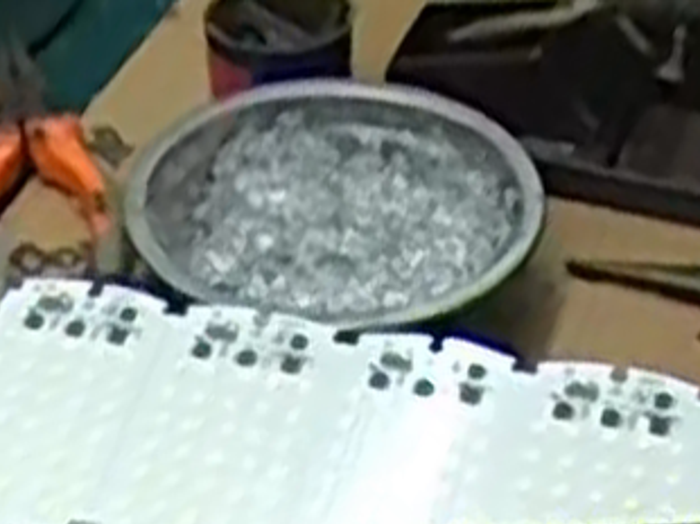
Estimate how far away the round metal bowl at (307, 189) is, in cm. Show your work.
Edges: (131, 163), (538, 236)
Physical size ≈ 13.3 cm
Size in the image = sqrt((538 - 131)^2 + (236 - 163)^2) = 413 px
Focal length ≈ 1730 px
Depth = focal length * physical size / size in the image = 1730 * 13.3 / 413 = 55.7 cm
